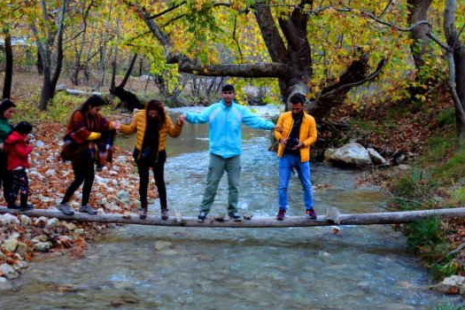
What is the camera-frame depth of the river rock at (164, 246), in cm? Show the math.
Edge pixels: (154, 245), (172, 246)
Physical span parallel to the image plane ≈ 29.8 cm
Span in the image = √((172 − 154)² + (246 − 245)²) = 18 px
Focal length ≈ 490 px
Depth = focal length × physical span ÷ span in the image = 490 × 29.8 ÷ 18 = 811.2 cm
